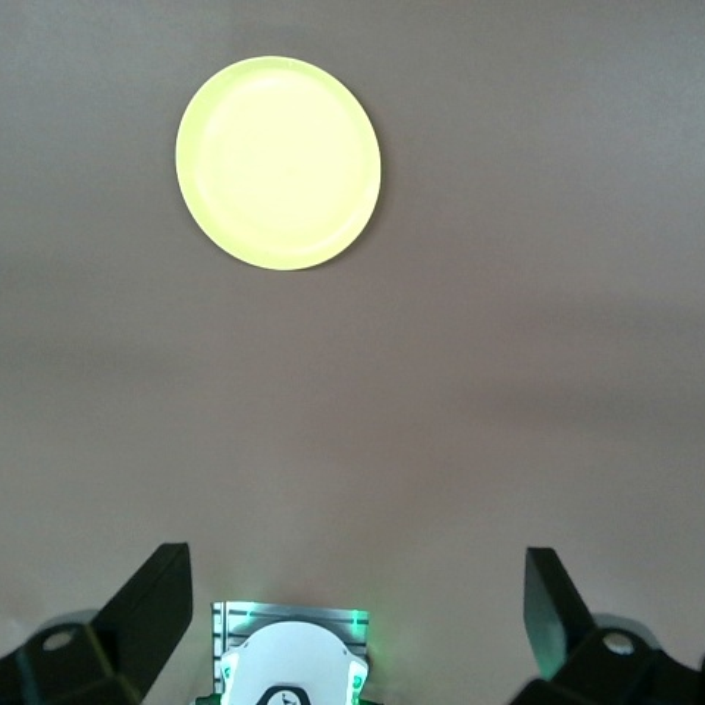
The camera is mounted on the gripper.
Set the gripper width for the yellow plate: how wide is it? Roughly is fine. roughly 184 millimetres
